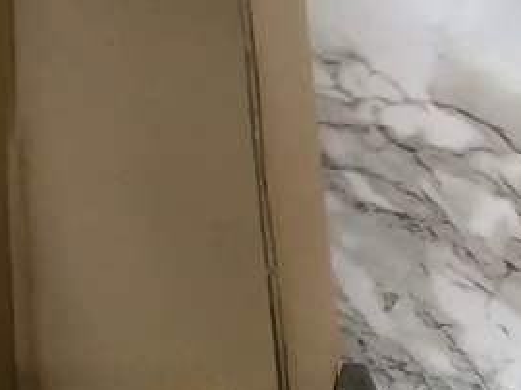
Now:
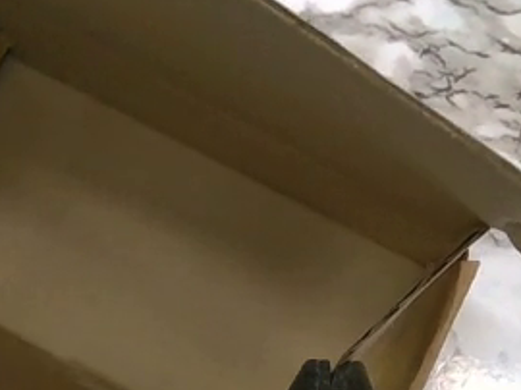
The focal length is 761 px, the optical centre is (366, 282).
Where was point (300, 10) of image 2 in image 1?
[405, 135]
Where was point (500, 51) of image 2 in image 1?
out of view
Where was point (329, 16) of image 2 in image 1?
[438, 149]
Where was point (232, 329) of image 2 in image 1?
out of view
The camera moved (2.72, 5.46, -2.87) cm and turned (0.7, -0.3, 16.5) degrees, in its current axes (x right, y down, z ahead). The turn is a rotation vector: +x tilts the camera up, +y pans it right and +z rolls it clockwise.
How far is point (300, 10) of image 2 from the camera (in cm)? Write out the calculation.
Match in image 1: (405, 135)
Lens distortion: small
Corrected for the turn = (405, 135) rotated by (-0.7, 0.3, -16.5) degrees = (367, 139)
Parallax in y = 139 - 10 = 129 px
Pixels from centre = 139 - 282 = -143 px
Depth = (focal length * move down - pixels from centre * move ahead) / parallax = (761 * 5.46 - (-143) * (-2.87)) / 129 = (4155.06 - 410.41) / 129 = 3744.65 / 129 = 29.0 cm
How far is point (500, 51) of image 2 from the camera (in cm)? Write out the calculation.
Match in image 1: out of view, so can't triangulate
Estimated depth ≈ 29.2 cm
